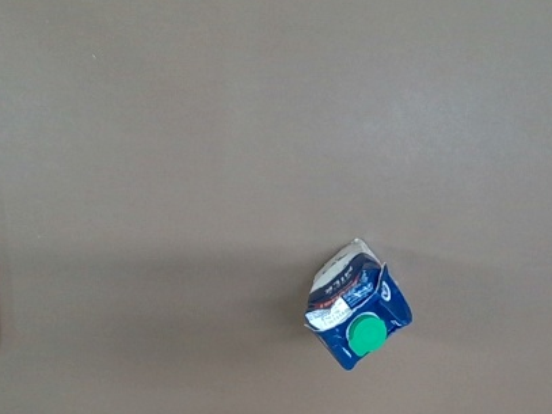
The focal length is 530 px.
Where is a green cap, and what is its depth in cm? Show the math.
Location: (368, 333)
Edge pixels: (351, 349), (380, 320)
Size in pixels = √((380 − 351)² + (349 − 320)²) = 41 px
Actual size ≈ 3.4 cm
Depth = focal length × actual size ÷ size in pixels = 530 × 3.4 ÷ 41 = 44.0 cm
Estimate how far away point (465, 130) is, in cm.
59.8
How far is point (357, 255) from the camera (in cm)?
52.8
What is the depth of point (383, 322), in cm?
44.3
